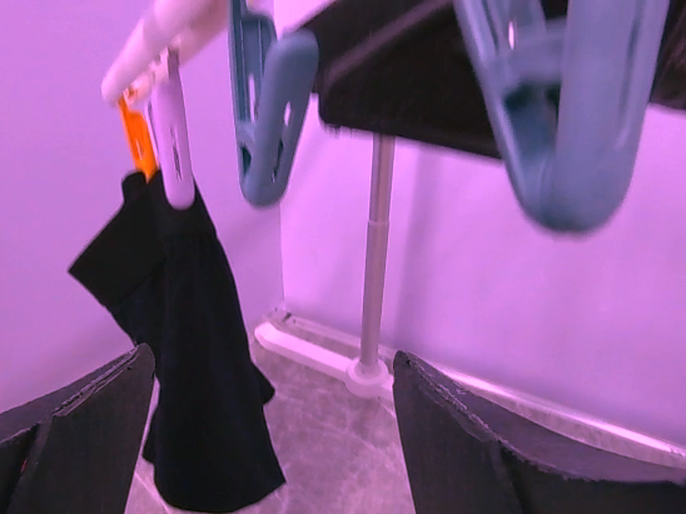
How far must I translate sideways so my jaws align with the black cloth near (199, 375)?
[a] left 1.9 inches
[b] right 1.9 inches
a
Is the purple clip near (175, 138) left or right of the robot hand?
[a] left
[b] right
a
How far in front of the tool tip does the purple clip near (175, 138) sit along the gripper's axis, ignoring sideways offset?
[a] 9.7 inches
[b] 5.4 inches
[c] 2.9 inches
b
